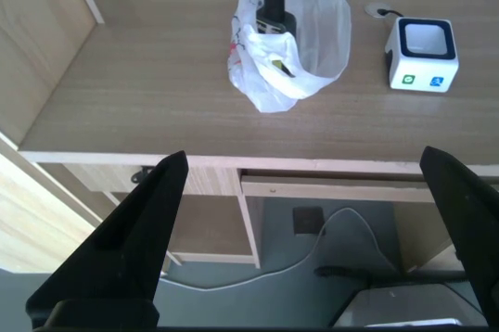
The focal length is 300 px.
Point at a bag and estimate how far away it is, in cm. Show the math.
Location: (313, 56)
Edges: (228, 56), (349, 56)
Span in the image = 349 - 228 = 121 px
True span ≈ 20.0 cm
Distance from the camera = focal length · true span / span in the image = 300 · 20.0 / 121 = 49.6 cm
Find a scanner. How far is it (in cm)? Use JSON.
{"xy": [423, 51], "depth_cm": 47.8}
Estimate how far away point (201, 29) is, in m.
0.607
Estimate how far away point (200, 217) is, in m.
1.019
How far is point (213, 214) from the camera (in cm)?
102.4
